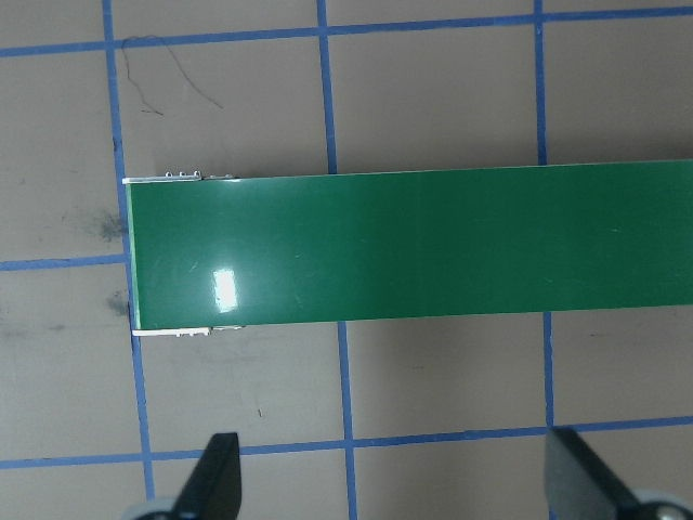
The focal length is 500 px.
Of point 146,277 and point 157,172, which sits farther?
point 157,172

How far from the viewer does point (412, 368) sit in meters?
0.590

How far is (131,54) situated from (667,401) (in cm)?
74.5

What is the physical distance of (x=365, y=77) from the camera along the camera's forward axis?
0.569m

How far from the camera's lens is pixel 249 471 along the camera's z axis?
1.957 feet

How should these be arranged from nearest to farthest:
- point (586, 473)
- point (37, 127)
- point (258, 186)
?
point (586, 473)
point (258, 186)
point (37, 127)

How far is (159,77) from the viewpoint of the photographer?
567 mm

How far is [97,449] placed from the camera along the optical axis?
23.33 inches

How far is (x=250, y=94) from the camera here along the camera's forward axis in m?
0.569

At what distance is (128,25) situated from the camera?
22.14 inches

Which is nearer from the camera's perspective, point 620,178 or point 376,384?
point 620,178

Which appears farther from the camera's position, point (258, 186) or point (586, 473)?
point (258, 186)

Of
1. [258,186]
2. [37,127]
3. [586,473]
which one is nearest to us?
[586,473]

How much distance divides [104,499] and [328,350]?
0.324 meters

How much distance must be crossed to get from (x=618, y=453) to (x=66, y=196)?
2.355 feet

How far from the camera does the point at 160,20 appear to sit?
56.3 centimetres

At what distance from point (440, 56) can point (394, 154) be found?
4.76 inches

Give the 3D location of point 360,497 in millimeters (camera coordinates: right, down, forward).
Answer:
(9, 289, 600)

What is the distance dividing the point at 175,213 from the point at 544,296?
38.5 centimetres

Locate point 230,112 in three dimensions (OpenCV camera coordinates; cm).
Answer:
(-14.0, -16.5, 57.0)

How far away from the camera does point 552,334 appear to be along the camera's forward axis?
590 mm

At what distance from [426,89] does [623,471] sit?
0.513 m

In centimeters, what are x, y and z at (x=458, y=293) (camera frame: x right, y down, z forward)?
(10.9, 3.7, 51.5)
